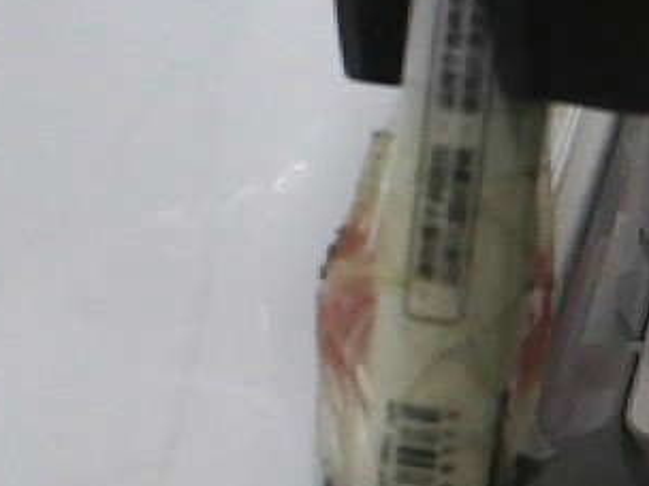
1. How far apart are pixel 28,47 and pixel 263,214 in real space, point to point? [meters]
around 0.062 meters
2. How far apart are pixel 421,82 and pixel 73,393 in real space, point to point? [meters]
around 0.123 meters
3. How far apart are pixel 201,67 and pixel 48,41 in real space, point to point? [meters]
around 0.033 meters
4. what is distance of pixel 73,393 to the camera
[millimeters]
around 202 millimeters
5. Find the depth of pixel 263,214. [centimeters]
around 23.1 centimeters
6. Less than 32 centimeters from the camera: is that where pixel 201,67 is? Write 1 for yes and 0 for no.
1
